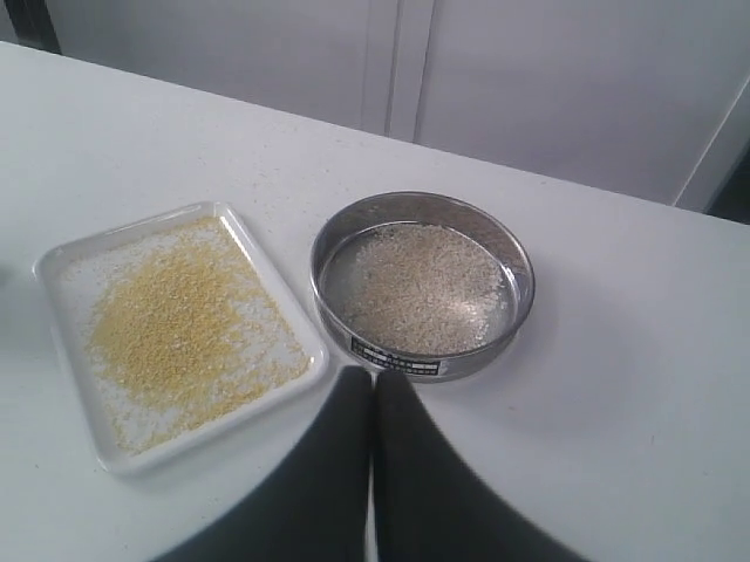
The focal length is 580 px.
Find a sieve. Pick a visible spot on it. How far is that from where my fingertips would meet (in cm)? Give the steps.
Where the fingertips would meet: at (370, 407), depth ≈ 12.0 cm
Sieve: at (353, 227), depth ≈ 59.9 cm
Forward = object depth − fingertip depth = 59.9 − 12.0 = 47.9 cm
Right of the fingertips ≈ -2.0 cm
Down from the fingertips ≈ -6.0 cm
Total distance = √(forward² + right² + down²) = √(47.9² + (-2.0)² + (-6.0)²) = 48.3 cm
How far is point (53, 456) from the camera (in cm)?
44.4
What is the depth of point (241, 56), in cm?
111.8
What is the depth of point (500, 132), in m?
1.045
